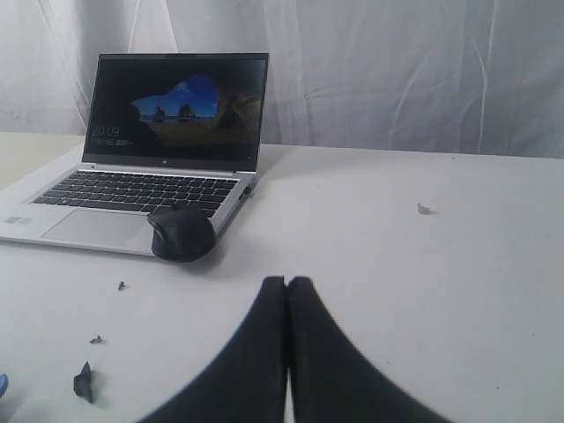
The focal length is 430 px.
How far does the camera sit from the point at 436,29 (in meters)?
0.721

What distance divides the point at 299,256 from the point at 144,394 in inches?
8.37

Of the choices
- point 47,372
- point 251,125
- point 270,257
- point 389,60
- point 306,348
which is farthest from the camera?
point 389,60

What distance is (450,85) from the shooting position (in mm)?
754

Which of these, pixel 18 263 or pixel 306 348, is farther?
pixel 18 263

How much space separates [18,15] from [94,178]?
1.733ft

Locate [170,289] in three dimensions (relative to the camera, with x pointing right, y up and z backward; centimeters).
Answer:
(-11.4, -10.1, -45.1)

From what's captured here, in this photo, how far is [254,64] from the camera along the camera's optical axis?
0.688 m

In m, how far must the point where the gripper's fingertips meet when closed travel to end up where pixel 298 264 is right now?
0.360

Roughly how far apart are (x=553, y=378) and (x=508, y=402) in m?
0.048

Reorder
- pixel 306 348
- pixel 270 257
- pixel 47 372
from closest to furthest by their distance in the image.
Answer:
pixel 306 348
pixel 47 372
pixel 270 257

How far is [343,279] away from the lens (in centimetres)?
44.9

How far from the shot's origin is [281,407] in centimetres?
6.4

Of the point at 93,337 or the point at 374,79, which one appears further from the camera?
the point at 374,79

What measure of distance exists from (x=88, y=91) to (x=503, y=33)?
83.4 centimetres

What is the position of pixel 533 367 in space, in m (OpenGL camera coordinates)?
(0.198, -0.137, -0.342)

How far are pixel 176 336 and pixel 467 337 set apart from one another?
0.831 feet

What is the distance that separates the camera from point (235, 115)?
68.0 centimetres

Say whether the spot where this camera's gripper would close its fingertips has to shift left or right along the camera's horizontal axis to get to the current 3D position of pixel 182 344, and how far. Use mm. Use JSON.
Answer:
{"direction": "left", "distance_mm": 87}

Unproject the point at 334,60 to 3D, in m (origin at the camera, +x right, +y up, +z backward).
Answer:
(0.098, 0.239, -0.790)

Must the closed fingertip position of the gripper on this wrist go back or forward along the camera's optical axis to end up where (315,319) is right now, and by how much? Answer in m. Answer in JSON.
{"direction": "back", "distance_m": 0.028}

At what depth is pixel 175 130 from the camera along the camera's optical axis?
699mm

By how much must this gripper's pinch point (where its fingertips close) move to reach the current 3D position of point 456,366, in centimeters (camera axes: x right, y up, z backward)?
(13.8, -10.6, -22.8)

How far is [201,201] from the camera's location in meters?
0.588

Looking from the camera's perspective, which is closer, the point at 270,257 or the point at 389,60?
the point at 270,257

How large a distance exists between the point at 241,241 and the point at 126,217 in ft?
0.538

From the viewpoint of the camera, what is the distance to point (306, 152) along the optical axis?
0.763m
